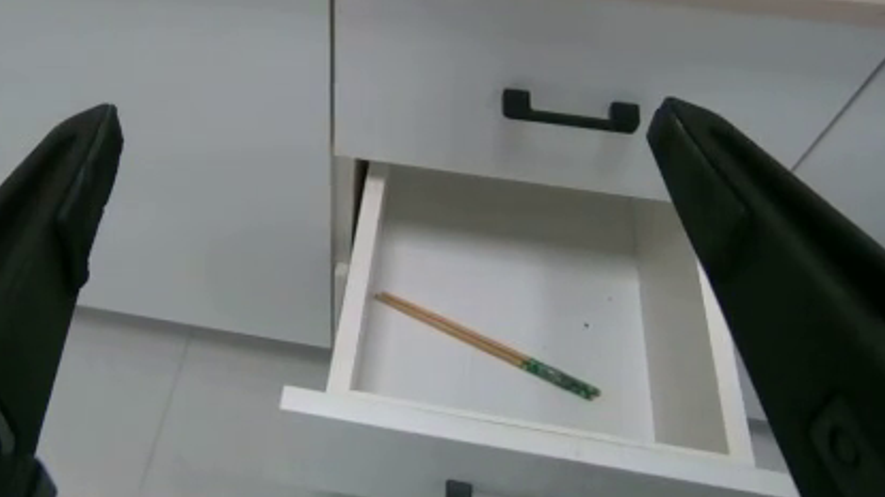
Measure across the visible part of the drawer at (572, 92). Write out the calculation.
Physical size ≈ 37.3 cm
Endpoints: (335, 66), (831, 121)
Apparent size = √((831 − 335)² + (121 − 66)²) = 499 px
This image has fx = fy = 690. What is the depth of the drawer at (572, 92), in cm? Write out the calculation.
Depth = focal length × physical size / apparent size = 690 × 37.3 / 499 = 51.6 cm
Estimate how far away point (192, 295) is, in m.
0.887
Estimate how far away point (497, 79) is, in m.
0.527
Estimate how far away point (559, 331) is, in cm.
71.5
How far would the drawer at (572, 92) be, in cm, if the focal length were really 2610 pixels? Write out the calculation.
Depth = focal length × physical size / apparent size = 2610 × 37.3 / 499 = 195.1 cm
